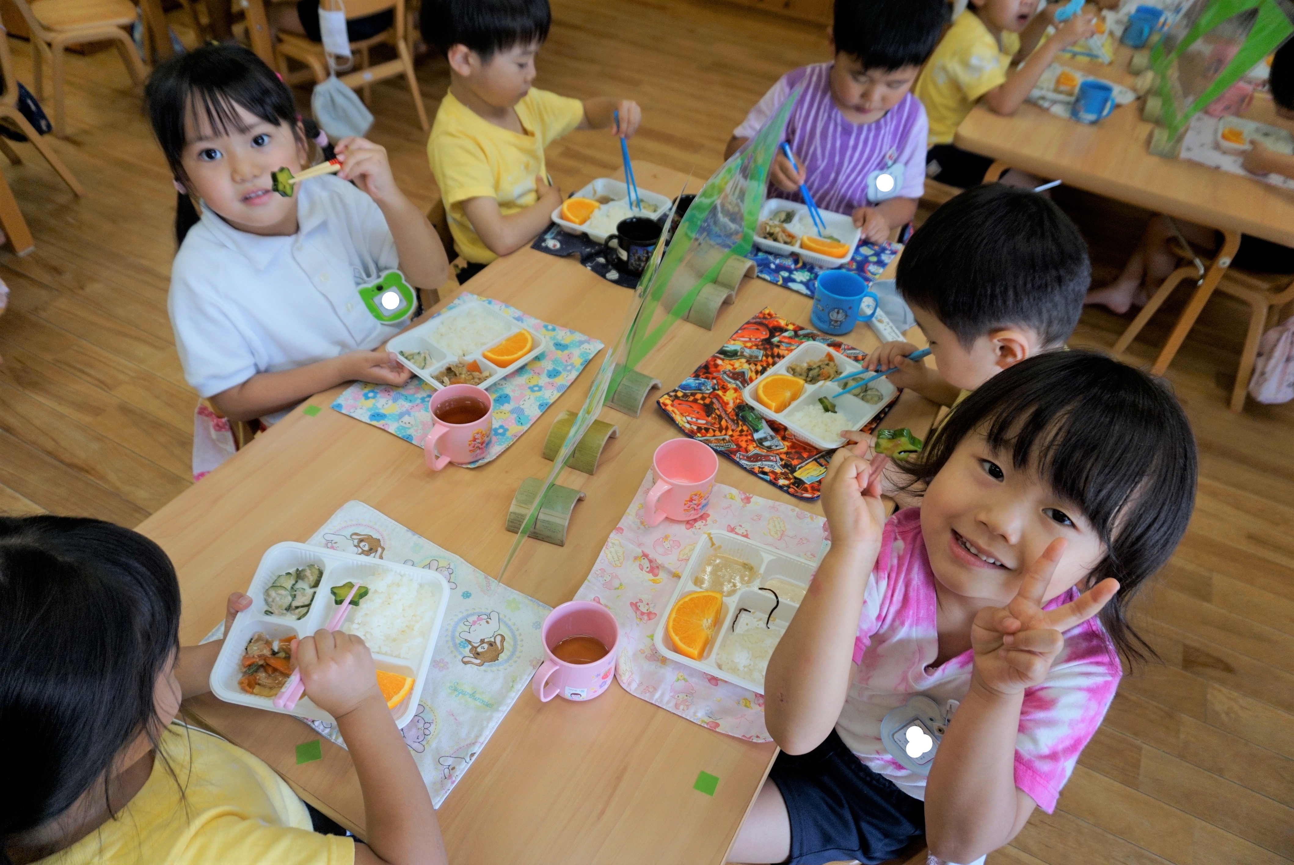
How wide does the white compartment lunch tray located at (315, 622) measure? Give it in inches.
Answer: 8.4 in
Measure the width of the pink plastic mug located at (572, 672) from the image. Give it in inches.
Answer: 3.5 in
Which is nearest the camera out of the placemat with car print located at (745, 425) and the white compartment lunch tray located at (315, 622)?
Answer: The white compartment lunch tray
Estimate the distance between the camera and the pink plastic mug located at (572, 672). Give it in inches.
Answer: 30.1 in
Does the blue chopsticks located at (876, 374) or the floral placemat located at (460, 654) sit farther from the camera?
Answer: The blue chopsticks
